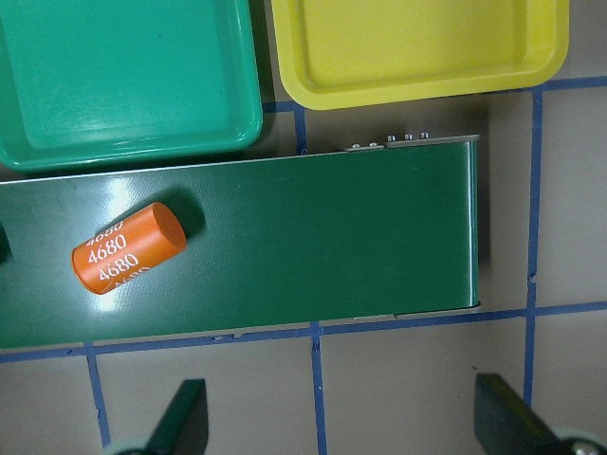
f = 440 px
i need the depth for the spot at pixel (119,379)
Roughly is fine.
About 48 centimeters.
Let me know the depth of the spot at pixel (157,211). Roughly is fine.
About 36 centimeters.
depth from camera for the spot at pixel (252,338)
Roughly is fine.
About 48 centimeters.
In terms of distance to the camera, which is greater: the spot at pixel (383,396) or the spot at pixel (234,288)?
The spot at pixel (383,396).
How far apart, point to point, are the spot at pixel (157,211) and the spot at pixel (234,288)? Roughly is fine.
About 9 centimeters.
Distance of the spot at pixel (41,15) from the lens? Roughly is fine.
About 40 centimeters.
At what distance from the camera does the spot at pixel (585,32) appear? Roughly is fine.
About 42 centimeters.
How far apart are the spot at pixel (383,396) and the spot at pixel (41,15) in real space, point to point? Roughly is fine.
About 52 centimeters.
